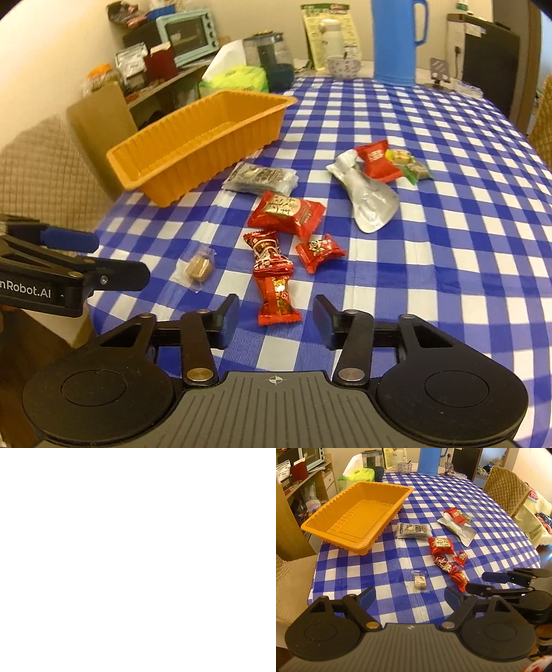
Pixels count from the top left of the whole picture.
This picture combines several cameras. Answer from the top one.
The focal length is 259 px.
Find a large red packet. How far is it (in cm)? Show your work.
Pixel: (286, 214)
Opposite edges: (257, 206), (318, 225)
Span in pixels = sqrt((318 - 257)**2 + (225 - 206)**2) = 64 px
Real span ~ 6.4 cm
Distance = focal length * real span / span in pixels = 259 * 6.4 / 64 = 25.9 cm
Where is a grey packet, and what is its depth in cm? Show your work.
Pixel: (262, 177)
Opposite edges: (228, 176), (296, 185)
Span in pixels = sqrt((296 - 228)**2 + (185 - 176)**2) = 69 px
Real span ~ 8.5 cm
Distance = focal length * real span / span in pixels = 259 * 8.5 / 69 = 31.9 cm
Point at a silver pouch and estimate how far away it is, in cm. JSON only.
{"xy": [369, 200], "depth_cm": 25.2}
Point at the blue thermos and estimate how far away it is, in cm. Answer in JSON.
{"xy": [397, 41], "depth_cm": 47.0}
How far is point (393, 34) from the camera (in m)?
0.459
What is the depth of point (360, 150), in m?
0.309
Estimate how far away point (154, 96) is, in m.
1.163
